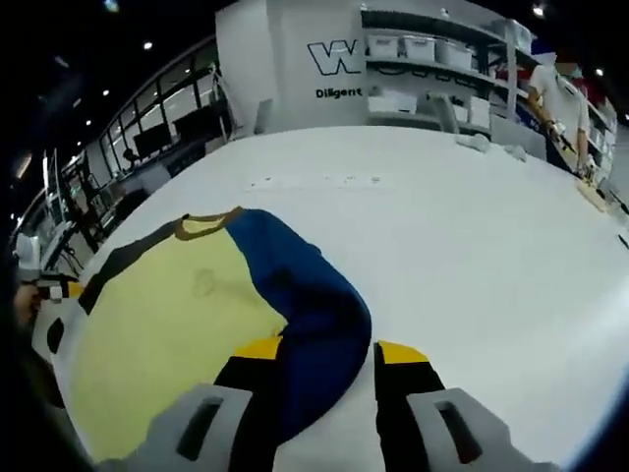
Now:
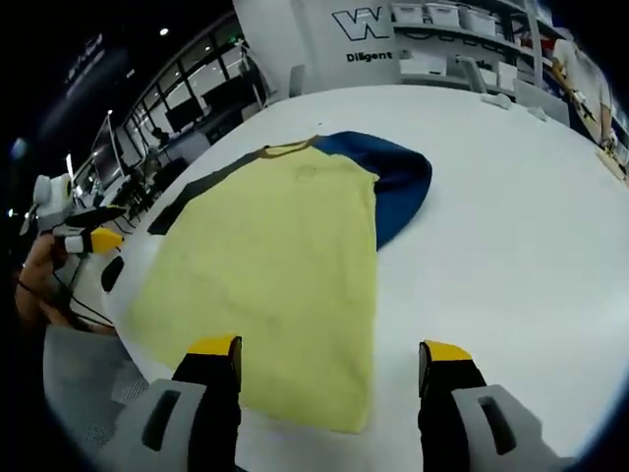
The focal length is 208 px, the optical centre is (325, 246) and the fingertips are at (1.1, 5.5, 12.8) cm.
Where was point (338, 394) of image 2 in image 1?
out of view
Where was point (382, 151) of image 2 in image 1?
[295, 274]
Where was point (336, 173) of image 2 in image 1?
[233, 299]
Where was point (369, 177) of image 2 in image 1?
[270, 322]
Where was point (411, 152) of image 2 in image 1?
[333, 284]
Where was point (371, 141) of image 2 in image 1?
[288, 243]
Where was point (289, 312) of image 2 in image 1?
out of view
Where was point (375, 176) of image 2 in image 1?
[282, 320]
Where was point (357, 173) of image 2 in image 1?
[257, 308]
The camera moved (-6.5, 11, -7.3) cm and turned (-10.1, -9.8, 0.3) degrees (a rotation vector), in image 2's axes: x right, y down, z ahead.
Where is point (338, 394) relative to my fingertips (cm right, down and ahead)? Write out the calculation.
Same point in image 1: out of view, so can't triangulate
Depth ≈ 11.5 cm
Right of the camera ≈ 0.8 cm
Down from the camera ≈ 10.0 cm
Offset = (right, down, depth) − fingertips = (0.8, 10.0, 11.5) − (1.1, 5.5, 12.8) = (-0.3, 4.5, -1.3) cm
Would the fingertips close on that exact spot? no
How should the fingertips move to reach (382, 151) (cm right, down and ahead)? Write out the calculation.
Same point in image 1: (295, 274)
Lens distortion: too large to triangulate
Depth ≈ 22.9 cm
Right of the camera ≈ 6.9 cm
Down from the camera ≈ -11.6 cm
Offset = (right, down, depth) − fingertips = (6.9, -11.6, 22.9) − (1.1, 5.5, 12.8) = (5.8, -17.1, 10.1) cm
Would the fingertips close on that exact spot? no
